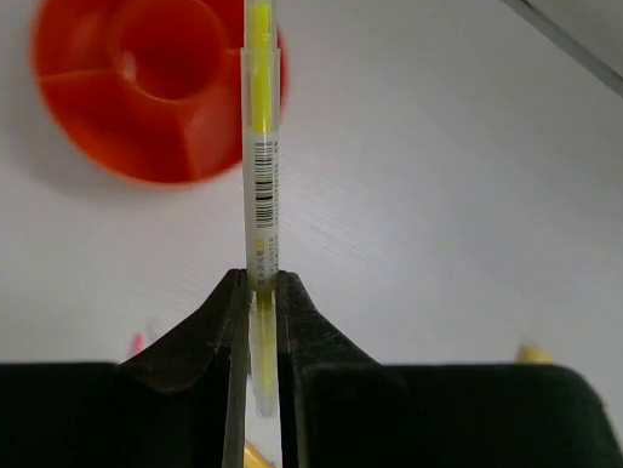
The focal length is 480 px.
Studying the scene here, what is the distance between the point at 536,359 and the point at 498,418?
0.510m

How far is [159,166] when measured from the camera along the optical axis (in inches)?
11.92

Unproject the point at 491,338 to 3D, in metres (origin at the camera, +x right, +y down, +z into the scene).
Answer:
(0.176, 0.103, 0.475)

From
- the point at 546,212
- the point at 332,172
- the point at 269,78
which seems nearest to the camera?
the point at 269,78

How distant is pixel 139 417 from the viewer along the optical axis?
0.044 meters

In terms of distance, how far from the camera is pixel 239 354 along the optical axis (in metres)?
0.095

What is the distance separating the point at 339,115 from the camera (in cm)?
41.8

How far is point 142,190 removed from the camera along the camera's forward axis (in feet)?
1.176

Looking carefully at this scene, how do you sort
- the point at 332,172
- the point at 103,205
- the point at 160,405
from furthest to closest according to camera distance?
the point at 332,172 > the point at 103,205 > the point at 160,405

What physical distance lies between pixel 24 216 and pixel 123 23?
0.546 ft

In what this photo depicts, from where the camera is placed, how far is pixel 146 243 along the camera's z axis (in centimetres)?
35.9

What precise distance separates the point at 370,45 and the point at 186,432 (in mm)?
429

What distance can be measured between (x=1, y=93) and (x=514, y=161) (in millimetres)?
456

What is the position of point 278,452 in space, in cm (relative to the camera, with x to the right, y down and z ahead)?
(-0.4, 2.7, 5.8)

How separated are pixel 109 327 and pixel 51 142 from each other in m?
0.144

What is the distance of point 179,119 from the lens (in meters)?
0.274

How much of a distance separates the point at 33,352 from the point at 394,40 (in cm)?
39.7

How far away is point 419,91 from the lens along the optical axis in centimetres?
44.7

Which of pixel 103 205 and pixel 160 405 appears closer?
pixel 160 405

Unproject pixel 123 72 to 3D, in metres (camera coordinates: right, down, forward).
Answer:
(-0.100, -0.086, 0.243)

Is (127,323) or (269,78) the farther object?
(127,323)

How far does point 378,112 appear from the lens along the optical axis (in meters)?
0.432
